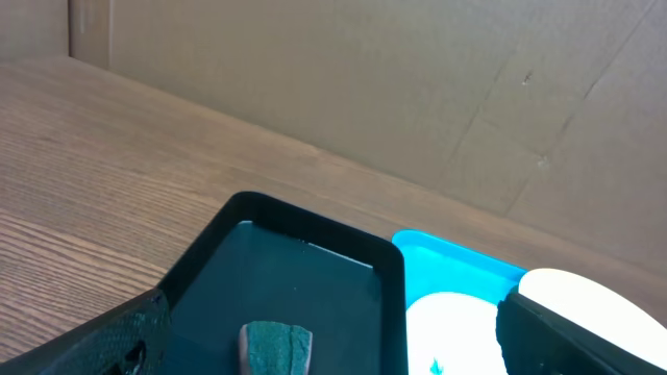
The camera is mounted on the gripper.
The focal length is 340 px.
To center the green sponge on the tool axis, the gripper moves 39 mm left and 128 mm down.
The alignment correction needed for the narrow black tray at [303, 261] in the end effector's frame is 31 mm left and 149 mm down.
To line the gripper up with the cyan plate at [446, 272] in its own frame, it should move 139 mm right and 206 mm down.
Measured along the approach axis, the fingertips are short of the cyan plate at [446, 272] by 260 mm.
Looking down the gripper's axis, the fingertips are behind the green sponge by 88 mm.
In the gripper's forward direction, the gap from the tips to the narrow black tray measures 209 mm.
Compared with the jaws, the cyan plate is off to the right.
